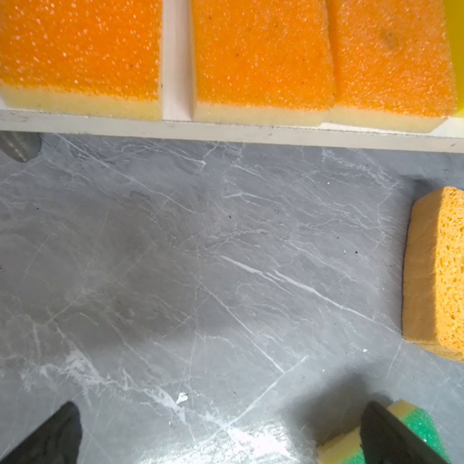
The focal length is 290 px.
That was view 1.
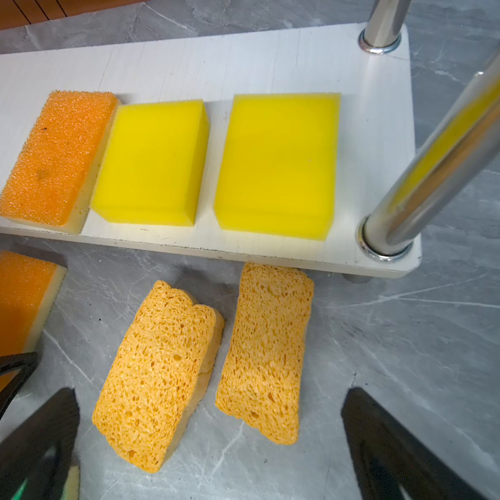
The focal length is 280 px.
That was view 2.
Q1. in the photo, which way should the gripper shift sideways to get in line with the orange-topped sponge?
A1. left

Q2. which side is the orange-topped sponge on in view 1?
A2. left

